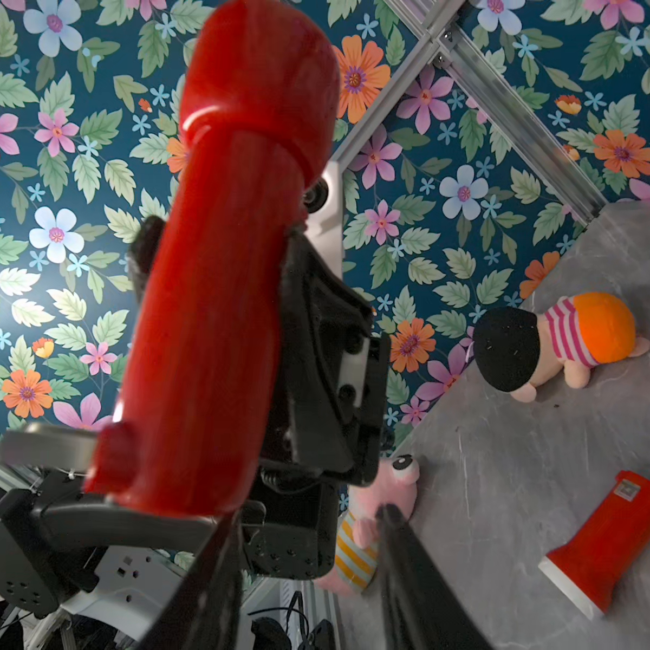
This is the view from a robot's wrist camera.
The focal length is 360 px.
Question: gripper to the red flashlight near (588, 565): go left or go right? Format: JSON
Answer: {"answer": "right"}

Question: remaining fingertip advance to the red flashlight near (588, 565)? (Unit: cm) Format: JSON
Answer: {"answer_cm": 12.0}

